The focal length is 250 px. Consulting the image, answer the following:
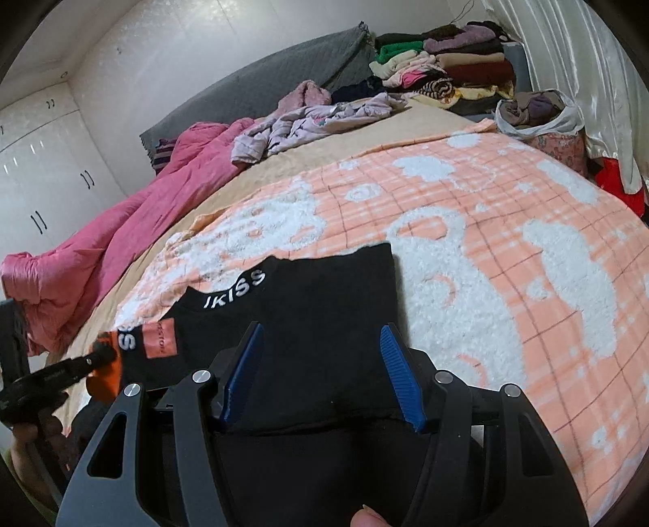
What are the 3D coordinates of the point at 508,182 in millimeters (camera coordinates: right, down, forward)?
(277, -125, 278)

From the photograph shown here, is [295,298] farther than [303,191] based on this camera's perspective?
No

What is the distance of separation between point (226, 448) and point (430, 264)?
0.256 meters

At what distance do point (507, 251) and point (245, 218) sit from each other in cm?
45.5

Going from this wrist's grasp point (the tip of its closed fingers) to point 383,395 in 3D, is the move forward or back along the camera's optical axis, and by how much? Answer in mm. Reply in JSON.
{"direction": "forward", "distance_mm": 22}

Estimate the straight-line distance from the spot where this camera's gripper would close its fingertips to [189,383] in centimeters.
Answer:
7.7

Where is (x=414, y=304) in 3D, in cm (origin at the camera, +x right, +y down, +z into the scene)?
(8.1, 3.4, 20.9)

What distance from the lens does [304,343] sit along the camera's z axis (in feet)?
0.688

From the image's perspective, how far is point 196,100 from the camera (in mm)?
1551

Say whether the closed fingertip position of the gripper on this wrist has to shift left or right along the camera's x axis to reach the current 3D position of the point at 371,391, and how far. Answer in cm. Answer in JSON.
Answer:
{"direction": "right", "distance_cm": 3.3}

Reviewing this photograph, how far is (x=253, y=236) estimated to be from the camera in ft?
1.348

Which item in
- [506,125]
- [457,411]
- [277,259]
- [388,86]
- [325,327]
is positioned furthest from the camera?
[388,86]

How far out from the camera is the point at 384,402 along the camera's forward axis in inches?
5.82

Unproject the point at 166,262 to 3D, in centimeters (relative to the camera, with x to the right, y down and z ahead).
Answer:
(-35.2, -0.8, 48.2)

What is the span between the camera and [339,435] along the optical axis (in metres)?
0.143

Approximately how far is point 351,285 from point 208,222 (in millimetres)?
475

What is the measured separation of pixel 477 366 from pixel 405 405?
108 millimetres

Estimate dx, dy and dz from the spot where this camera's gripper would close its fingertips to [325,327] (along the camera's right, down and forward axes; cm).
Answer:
(0.1, 1.7, 8.4)

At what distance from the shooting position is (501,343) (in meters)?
0.144

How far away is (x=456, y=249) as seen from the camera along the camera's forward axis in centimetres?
23.3

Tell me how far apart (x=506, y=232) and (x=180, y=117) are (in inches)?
91.86

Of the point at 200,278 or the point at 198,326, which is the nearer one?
the point at 198,326

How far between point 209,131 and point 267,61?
76.9 cm

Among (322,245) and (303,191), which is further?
(303,191)

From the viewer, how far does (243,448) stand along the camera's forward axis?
0.503 ft

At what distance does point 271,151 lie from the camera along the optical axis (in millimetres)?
882

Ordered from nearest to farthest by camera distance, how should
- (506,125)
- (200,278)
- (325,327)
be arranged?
(325,327)
(200,278)
(506,125)
